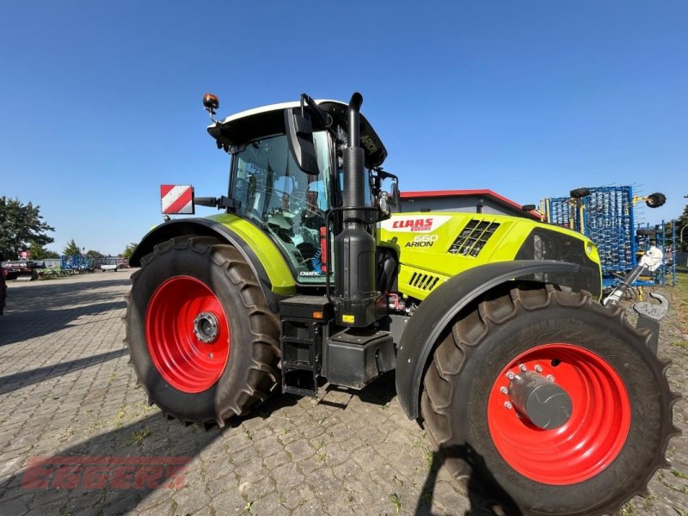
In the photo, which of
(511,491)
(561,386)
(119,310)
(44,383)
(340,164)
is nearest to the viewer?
(511,491)

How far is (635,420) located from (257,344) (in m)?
2.22

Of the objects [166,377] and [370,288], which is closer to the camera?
[370,288]

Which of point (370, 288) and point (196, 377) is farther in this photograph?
point (196, 377)

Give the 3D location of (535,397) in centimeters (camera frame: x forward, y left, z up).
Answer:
(172, -101, -73)

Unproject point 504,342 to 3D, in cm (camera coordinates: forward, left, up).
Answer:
(168, -82, -43)

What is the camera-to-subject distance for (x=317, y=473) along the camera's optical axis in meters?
2.02

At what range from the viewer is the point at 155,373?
2.73 meters

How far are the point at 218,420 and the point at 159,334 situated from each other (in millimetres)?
1013

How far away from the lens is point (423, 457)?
2150mm

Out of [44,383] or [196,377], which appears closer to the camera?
[196,377]

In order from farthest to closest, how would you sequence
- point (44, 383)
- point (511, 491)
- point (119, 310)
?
point (119, 310) > point (44, 383) > point (511, 491)

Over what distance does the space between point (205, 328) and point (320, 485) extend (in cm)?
156

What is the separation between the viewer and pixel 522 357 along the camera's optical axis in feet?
6.00

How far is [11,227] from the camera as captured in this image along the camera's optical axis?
3188cm

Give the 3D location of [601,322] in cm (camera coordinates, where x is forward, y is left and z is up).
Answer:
(171, -134, -34)

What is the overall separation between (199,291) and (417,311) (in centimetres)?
196

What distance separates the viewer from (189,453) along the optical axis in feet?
7.43

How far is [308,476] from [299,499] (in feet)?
0.55

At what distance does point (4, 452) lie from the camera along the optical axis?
2357 millimetres

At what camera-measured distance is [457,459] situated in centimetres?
164

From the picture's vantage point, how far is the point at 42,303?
1023 centimetres

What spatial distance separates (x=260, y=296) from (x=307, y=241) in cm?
63
